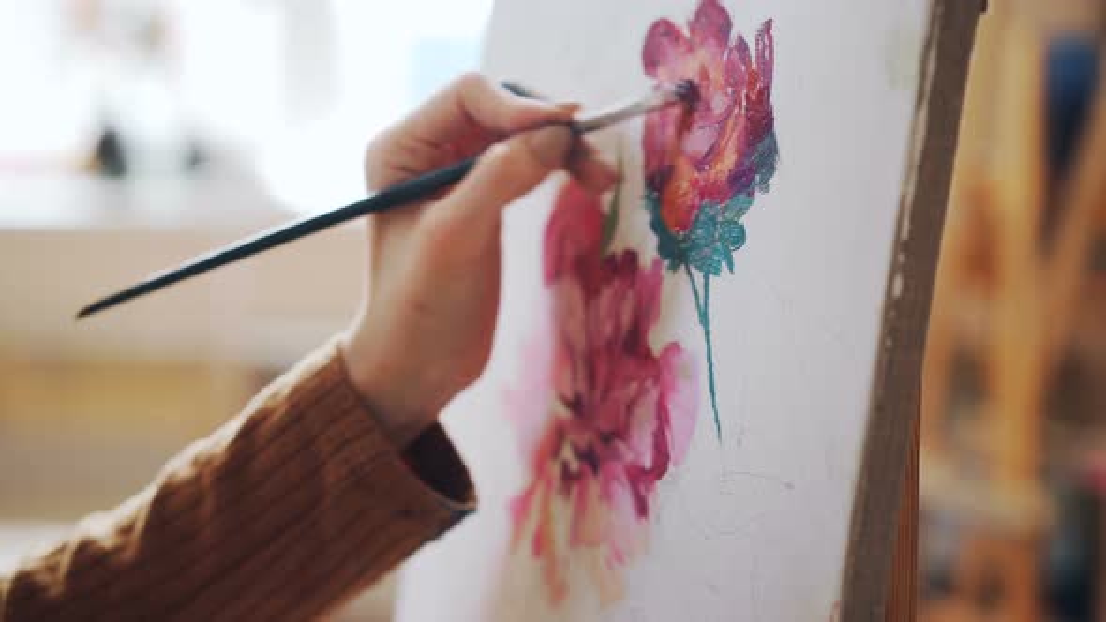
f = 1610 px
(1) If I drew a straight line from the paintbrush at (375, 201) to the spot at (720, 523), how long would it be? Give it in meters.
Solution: about 0.178 m
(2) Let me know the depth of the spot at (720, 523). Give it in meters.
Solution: about 0.472 m
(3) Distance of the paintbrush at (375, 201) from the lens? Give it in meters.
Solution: about 0.568 m
